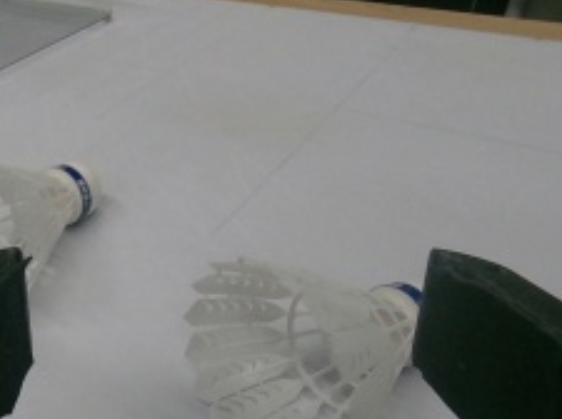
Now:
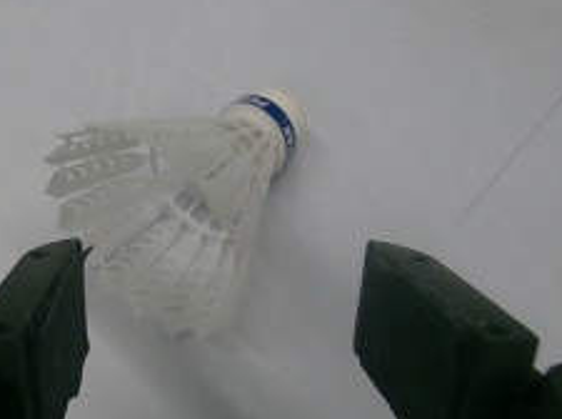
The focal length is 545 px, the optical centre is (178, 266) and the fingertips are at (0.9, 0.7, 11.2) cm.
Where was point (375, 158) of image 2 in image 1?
[156, 206]
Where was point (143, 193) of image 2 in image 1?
out of view
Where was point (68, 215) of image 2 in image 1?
out of view
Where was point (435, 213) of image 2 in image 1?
[197, 231]
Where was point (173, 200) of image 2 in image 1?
[4, 239]
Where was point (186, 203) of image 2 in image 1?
[14, 240]
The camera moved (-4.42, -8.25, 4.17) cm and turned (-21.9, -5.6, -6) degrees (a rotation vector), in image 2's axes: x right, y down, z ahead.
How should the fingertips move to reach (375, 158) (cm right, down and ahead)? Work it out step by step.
Same point in image 1: (156, 206)
Lens distortion: small
With the camera's turn undone = (156, 206) rotated by (21.9, 5.6, 6) degrees = (230, -25)
Shift in y = -25 − 158 = -183 px
Pixels from centre = -25 − 266 = -291 px
Depth = (focal length × move down − pixels from centre × move ahead) ÷ shift = (545 × (-8.25) − (-291) × 4.17) ÷ (-183) = (-4496.25 − (-1213.47)) ÷ (-183) = -3282.78 ÷ (-183) = 17.9 cm
Right of the camera = (x − centre x) × depth ÷ focal length = (375 − 178) × 17.9 ÷ 545 = 6.5 cm
Down from the camera = (y − centre y) × depth ÷ focal length = (158 − 266) × 17.9 ÷ 545 = -3.5 cm
Offset = (right, down, depth) − fingertips = (6.5, -3.5, 17.9) − (0.9, 0.7, 11.2) = (5.6, -4.2, 6.7) cm
If I closed now, would that point be between the fingertips? no
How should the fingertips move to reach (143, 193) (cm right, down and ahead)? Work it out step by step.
Same point in image 1: out of view, so can't triangulate
Depth by eye ≈ 16.9 cm
Right of the camera = (x − centre x) × depth ÷ focal length = (143 − 178) × 16.9 ÷ 545 = -1.1 cm
Down from the camera = (y − centre y) × depth ÷ focal length = (193 − 266) × 16.9 ÷ 545 = -2.3 cm
Offset = (right, down, depth) − fingertips = (-1.1, -2.3, 16.9) − (0.9, 0.7, 11.2) = (-2.0, -3.0, 5.7) cm
If I closed now, would that point be between the fingertips? no
